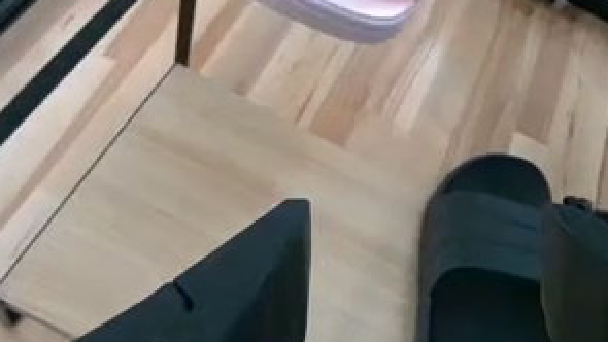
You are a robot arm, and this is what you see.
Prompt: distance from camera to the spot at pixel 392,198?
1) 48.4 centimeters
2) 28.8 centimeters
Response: 1

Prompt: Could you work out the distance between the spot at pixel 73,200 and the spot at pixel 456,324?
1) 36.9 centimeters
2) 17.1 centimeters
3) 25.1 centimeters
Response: 3

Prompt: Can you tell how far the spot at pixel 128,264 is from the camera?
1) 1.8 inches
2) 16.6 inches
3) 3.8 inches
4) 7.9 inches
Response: 2

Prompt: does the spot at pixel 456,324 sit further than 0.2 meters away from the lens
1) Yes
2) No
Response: 1

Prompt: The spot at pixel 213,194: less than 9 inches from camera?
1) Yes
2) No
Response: 2

